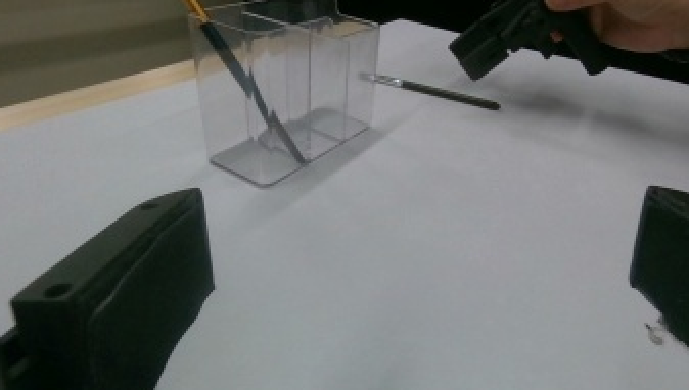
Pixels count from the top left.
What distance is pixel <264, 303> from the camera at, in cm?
Estimated at 21.4 cm.

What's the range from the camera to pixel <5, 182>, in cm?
28.6 cm, roughly.

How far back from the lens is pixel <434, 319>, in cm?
Close to 20.9 cm.

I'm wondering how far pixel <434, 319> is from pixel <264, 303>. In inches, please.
Looks like 3.2 in.

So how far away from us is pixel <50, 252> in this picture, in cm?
The depth is 23.7 cm.

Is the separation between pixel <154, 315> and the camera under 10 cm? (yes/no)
Yes.

